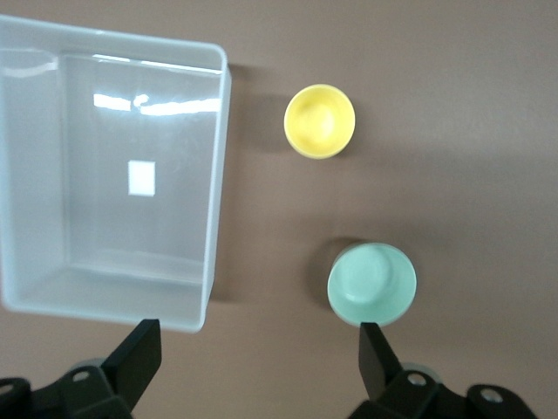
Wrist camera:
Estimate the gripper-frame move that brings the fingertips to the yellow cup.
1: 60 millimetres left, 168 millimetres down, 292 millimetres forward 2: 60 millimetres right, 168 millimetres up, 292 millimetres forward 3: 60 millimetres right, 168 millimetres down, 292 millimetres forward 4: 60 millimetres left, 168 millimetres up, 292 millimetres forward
2: 60 millimetres right, 168 millimetres up, 292 millimetres forward

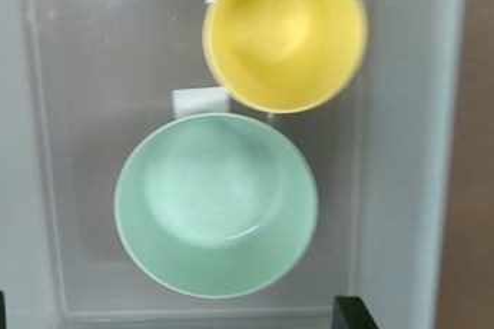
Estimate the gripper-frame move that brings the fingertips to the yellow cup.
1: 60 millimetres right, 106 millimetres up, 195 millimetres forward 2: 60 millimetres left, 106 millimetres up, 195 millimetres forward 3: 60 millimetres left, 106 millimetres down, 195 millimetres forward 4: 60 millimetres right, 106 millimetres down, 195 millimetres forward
1: 60 millimetres right, 106 millimetres up, 195 millimetres forward

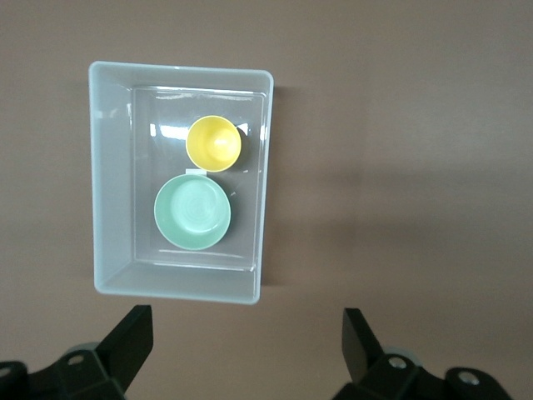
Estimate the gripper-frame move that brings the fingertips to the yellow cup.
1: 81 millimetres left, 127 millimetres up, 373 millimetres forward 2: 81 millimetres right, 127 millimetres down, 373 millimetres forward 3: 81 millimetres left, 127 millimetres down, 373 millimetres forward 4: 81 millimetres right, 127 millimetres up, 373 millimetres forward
1: 81 millimetres left, 127 millimetres up, 373 millimetres forward

